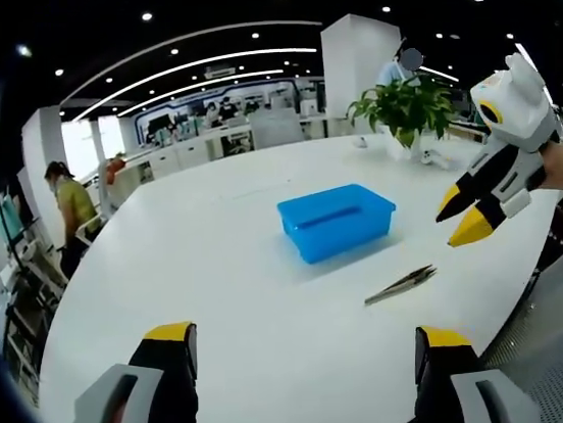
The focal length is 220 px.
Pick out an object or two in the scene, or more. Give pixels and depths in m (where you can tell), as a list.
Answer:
- blue container [336,222]
- tweezers [402,284]: 0.231 m
- white table [225,264]: 0.334 m

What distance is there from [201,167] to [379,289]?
3.216 ft

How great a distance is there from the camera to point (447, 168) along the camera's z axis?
0.560 metres

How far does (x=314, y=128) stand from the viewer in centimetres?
383.2

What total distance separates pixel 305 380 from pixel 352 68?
3307mm

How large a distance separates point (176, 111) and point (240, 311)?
19.331 ft

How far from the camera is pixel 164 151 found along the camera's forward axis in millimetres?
2301

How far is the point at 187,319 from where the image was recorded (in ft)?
0.790

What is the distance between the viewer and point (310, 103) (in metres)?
3.272

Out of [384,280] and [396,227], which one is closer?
[384,280]

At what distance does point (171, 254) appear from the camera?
1.237 ft

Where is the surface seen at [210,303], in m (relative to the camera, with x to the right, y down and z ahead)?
(-0.099, 0.123, 0.262)

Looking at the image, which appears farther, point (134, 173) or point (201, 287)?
point (134, 173)

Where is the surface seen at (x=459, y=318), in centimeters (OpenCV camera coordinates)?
(20.4, 12.4, 16.2)

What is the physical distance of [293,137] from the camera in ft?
5.825

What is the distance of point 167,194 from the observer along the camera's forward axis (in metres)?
0.718

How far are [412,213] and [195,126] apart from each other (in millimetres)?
5577

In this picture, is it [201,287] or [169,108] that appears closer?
[201,287]
